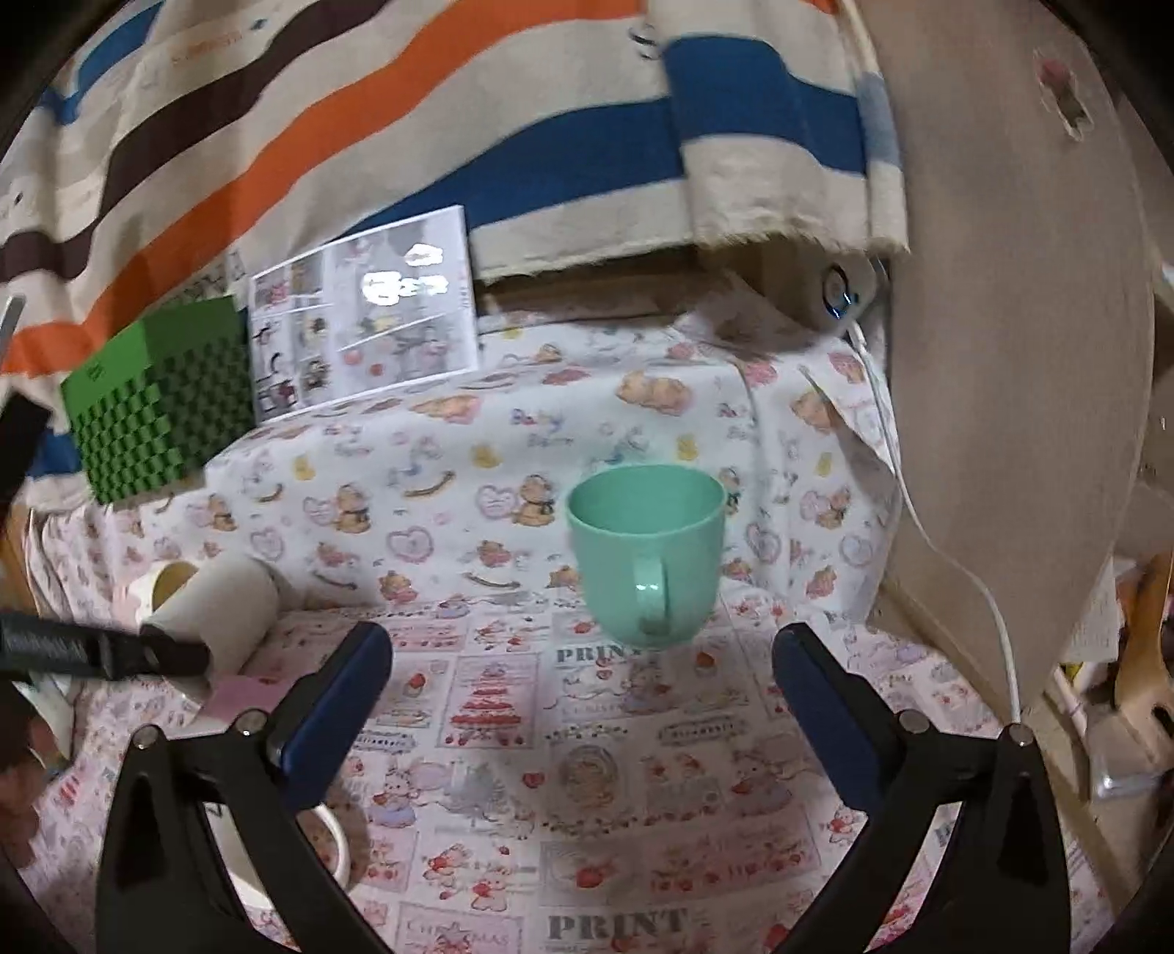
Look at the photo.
I'm wondering whether the green cup located at (670, 555) is less wide than 10 cm. Answer: yes
camera to the green cup located at (670, 555) distance pls
Give it in cm. Answer: 21.3 cm
How long is the green cup located at (670, 555) physically, in cm? Answer: 11.4 cm
